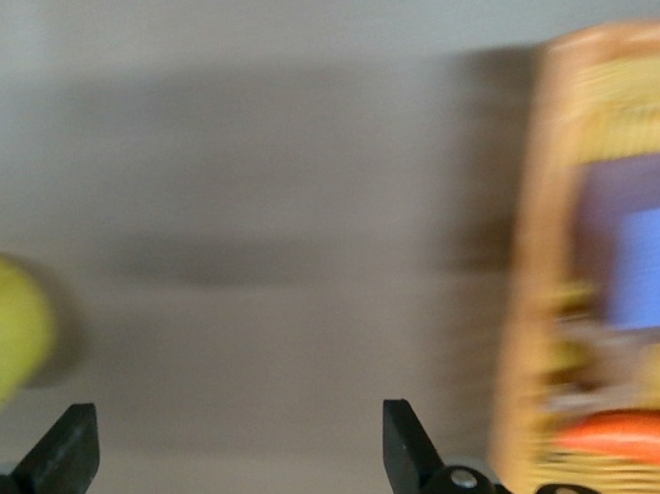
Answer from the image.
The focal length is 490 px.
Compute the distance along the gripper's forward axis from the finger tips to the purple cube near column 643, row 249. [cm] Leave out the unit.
4.7
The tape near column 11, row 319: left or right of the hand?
left
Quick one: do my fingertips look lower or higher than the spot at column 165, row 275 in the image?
lower
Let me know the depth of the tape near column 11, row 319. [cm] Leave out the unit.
32.2
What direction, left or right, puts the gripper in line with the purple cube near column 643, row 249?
right
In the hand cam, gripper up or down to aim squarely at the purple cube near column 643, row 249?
up
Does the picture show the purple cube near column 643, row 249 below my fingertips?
no
